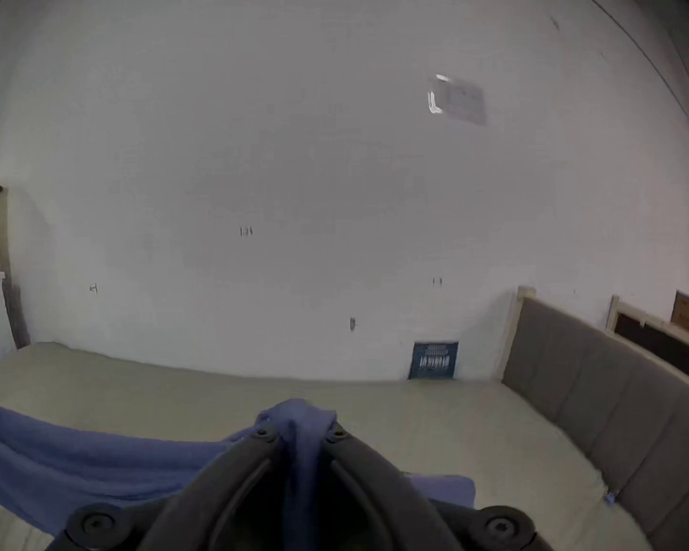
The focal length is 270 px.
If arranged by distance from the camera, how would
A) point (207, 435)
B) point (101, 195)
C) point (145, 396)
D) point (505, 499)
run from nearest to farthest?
point (505, 499), point (207, 435), point (145, 396), point (101, 195)

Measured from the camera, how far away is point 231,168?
71.8 centimetres

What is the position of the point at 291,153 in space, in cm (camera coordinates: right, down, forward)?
(-14.5, -35.7, 73.2)

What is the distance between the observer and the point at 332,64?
69.1 centimetres

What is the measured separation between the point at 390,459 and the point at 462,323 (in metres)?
0.55

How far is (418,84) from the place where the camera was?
28.77 inches

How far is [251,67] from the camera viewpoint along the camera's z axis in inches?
26.07

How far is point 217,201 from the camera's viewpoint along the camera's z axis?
2.395 ft

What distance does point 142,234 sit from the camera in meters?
0.71

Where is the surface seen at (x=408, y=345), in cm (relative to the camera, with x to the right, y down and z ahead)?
(21.7, 22.7, 87.8)

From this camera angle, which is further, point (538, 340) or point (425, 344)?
point (425, 344)

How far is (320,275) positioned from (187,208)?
460mm

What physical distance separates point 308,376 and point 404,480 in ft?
2.79

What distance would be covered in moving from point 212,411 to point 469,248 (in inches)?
35.53

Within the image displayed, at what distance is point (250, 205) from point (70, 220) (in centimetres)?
75.0

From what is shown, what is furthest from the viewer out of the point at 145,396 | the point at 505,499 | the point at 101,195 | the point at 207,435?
the point at 101,195

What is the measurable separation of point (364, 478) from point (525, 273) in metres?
1.06

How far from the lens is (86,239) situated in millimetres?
681

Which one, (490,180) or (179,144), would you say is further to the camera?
(490,180)

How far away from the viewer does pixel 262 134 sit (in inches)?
27.97

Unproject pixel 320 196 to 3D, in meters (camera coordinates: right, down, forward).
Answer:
(-0.064, -0.229, 0.765)

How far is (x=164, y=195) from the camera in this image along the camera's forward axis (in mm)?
703
